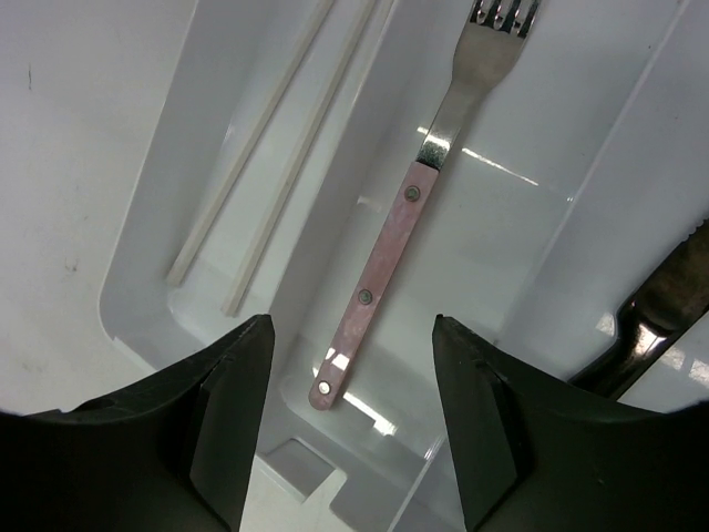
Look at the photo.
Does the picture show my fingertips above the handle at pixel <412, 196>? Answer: no
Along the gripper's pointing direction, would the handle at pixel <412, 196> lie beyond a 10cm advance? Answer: no
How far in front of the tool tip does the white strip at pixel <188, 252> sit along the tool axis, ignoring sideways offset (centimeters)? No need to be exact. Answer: 7
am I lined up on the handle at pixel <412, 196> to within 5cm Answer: yes
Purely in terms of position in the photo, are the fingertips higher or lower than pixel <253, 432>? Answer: higher
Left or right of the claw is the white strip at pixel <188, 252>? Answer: left
